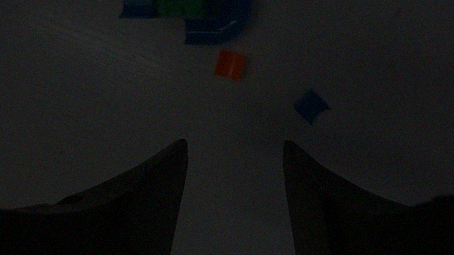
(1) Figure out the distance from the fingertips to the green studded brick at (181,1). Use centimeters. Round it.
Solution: ~8 cm
